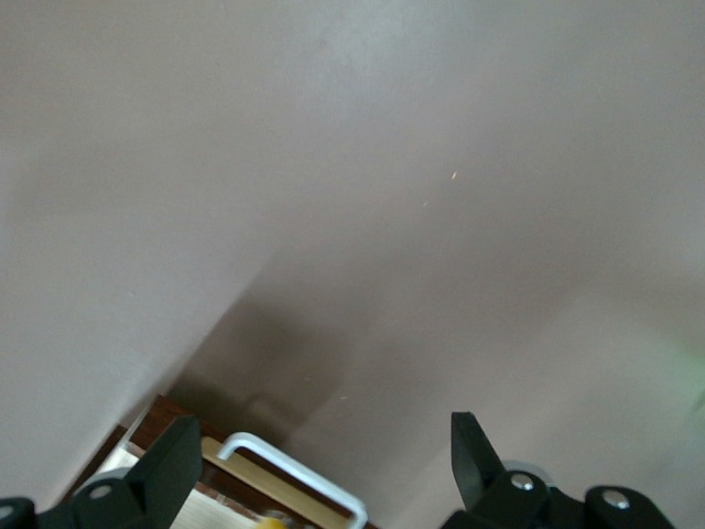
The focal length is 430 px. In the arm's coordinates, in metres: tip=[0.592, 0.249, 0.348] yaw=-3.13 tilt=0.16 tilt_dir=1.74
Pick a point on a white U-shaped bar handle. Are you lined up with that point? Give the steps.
White U-shaped bar handle: at (243, 440)
Where the gripper would land: (334, 234)
Offset right in the image ≈ -0.089 m
Offset up in the image ≈ -0.170 m
Image right, in the arm's axes = (cos(yaw), sin(yaw)) = (cos(-3.13), sin(-3.13)) = (-1.000, -0.012)
Image up, in the arm's axes = (-sin(yaw), cos(yaw)) = (0.012, -1.000)
Move = offset right × image right + offset up × image up = -0.089 × (-1.000, -0.012) + (-0.170) × (0.012, -1.000) = (0.087, 0.171) m
Target = tip + move = (0.592, 0.249) + (0.087, 0.171) = (0.679, 0.420) m
Distance to move = √(0.087² + 0.171²) = 0.192 m
Lined up (within 0.02 m)? 0.192 ≥ 0.02, so no
